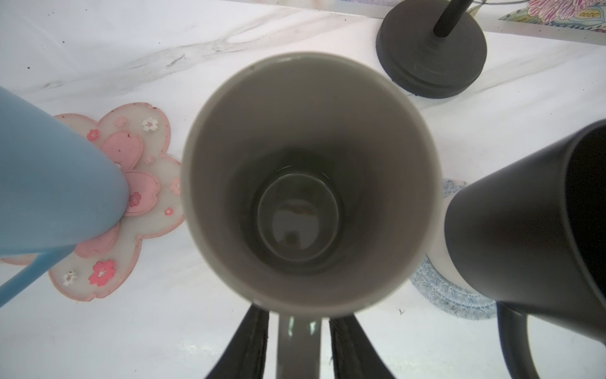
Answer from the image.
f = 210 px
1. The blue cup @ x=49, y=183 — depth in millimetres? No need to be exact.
107 mm
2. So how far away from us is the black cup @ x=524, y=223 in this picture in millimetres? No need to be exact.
91 mm
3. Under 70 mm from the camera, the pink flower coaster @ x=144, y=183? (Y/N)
N
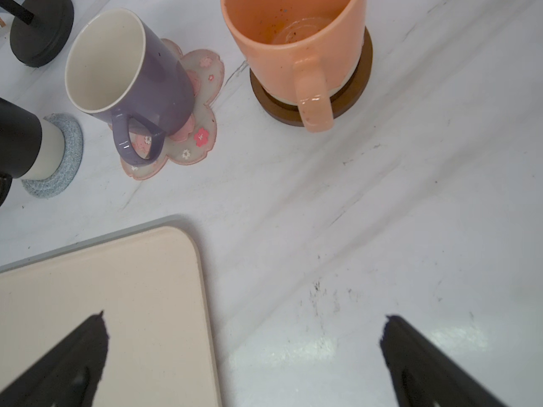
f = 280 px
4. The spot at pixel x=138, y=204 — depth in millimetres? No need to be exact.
292 mm
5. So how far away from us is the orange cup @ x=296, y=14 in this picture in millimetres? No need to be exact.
235 mm
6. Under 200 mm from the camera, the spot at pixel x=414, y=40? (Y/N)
N
